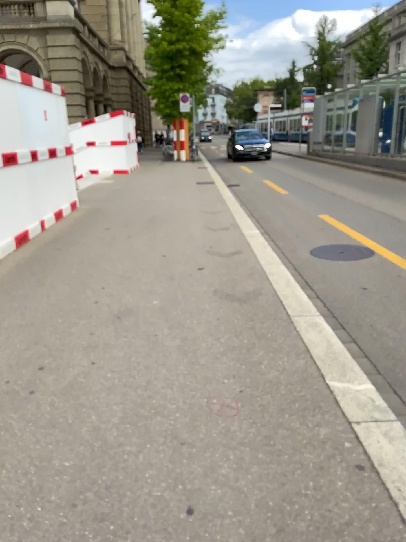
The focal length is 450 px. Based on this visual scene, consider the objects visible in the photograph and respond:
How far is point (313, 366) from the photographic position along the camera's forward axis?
2.72 m

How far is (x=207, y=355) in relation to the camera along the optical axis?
2.83 meters

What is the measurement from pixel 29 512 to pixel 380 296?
3.30 metres

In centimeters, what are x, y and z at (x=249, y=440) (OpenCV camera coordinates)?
(21, 79, 206)

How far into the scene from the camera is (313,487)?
70.7 inches

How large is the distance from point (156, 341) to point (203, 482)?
131 centimetres

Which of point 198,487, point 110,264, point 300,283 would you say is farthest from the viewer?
point 110,264

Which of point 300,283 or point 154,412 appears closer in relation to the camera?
point 154,412

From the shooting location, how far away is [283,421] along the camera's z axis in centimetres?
220

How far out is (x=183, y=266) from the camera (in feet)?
15.2

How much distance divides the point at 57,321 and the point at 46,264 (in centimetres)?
164

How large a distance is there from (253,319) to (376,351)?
89cm

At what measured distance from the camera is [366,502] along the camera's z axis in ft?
5.66

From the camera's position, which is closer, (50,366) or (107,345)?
(50,366)

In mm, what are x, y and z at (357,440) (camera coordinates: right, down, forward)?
(711, 790, 2068)

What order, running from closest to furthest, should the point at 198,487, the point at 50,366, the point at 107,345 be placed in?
1. the point at 198,487
2. the point at 50,366
3. the point at 107,345

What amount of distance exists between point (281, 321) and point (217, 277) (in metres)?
1.11

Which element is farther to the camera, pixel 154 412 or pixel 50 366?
pixel 50 366

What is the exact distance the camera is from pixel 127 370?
2.65 metres

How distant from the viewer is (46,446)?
201 centimetres

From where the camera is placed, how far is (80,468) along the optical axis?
6.18ft

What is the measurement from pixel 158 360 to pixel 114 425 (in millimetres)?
660

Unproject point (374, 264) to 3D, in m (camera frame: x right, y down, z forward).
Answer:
(1.85, -0.05, 4.84)
